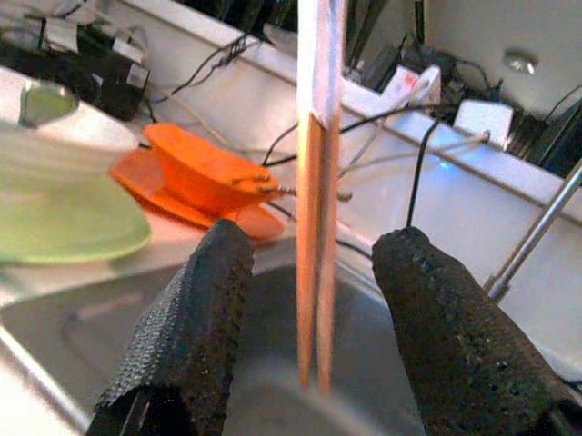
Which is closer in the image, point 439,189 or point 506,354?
point 506,354

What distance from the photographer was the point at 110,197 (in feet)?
1.04

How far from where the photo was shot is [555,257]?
1.562 feet

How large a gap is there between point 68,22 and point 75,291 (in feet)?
1.92

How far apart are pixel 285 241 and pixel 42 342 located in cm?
33.5

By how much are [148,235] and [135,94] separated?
0.48 meters

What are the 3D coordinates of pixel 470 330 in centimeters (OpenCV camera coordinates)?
(3.2, 2.0, 6.3)

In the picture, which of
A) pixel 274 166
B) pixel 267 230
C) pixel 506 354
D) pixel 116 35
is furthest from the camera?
pixel 116 35

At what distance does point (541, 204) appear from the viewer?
1.557 feet

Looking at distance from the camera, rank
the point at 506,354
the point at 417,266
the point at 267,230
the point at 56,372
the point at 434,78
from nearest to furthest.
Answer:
the point at 506,354 → the point at 417,266 → the point at 56,372 → the point at 267,230 → the point at 434,78

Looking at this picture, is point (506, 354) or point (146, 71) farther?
point (146, 71)

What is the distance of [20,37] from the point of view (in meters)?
0.58

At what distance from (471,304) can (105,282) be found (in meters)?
0.22

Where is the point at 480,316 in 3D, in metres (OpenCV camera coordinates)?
(0.034, 0.018, 0.065)

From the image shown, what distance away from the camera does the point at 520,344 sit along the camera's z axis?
60 millimetres

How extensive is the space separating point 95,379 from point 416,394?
14.5 cm

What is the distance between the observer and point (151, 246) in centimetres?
29.8

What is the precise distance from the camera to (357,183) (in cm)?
56.4

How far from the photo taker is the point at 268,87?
2.033 ft

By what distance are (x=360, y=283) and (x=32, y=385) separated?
1.275 ft

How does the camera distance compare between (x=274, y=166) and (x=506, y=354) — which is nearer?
(x=506, y=354)

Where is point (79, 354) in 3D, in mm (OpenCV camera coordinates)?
(-97, 65, 168)

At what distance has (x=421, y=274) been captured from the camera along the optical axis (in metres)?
0.08
